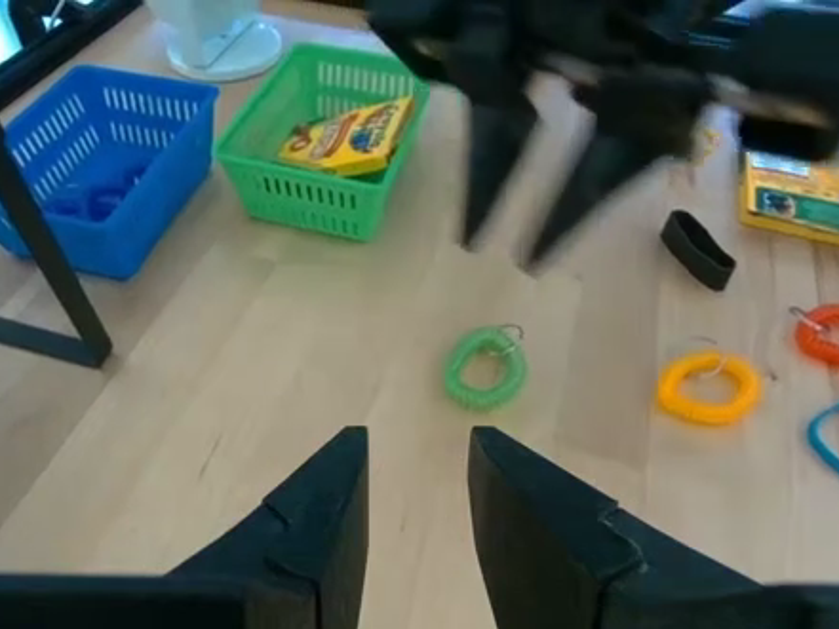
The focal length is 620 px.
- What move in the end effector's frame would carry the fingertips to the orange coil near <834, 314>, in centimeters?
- In the end effector's own frame, reaching the orange coil near <834, 314> takes a move of 27.4cm to the right, 5.1cm down and 25.5cm forward.
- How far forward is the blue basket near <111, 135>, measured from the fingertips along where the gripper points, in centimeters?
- It's 39.1cm.
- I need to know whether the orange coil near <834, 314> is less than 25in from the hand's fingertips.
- Yes
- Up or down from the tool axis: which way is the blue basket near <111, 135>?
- To aim directly at the blue basket near <111, 135>, the end effector must shift, in its own frame, up.
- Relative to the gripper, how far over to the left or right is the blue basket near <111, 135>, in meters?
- For the blue basket near <111, 135>: 0.198m to the left.
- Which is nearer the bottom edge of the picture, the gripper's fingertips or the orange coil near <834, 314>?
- The gripper's fingertips are nearer the bottom of the picture than the orange coil near <834, 314>.
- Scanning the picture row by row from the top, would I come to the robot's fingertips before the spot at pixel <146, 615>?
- Yes.
